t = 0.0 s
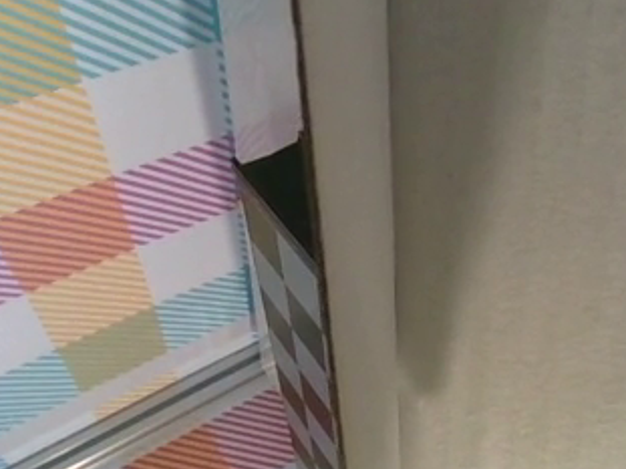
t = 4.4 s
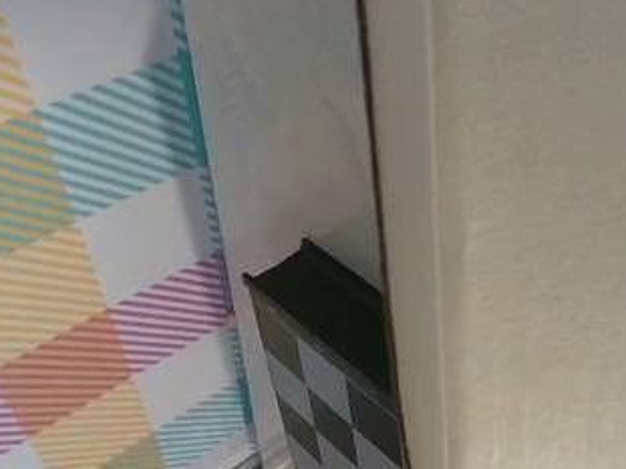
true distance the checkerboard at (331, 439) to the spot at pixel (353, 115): 8 in
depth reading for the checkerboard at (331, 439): 18 in
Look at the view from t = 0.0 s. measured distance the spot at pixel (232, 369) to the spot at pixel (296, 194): 20 in
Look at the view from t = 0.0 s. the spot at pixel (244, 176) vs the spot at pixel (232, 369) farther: The spot at pixel (232, 369)
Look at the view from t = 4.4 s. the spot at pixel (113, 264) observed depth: 22 in
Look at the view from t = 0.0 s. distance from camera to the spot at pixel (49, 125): 21 in
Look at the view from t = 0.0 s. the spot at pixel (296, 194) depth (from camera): 16 in
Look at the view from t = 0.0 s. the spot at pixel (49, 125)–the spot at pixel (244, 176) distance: 7 in
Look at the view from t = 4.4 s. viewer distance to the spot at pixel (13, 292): 21 in
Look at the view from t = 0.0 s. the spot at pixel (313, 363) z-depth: 18 in
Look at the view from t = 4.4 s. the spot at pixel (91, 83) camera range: 19 in
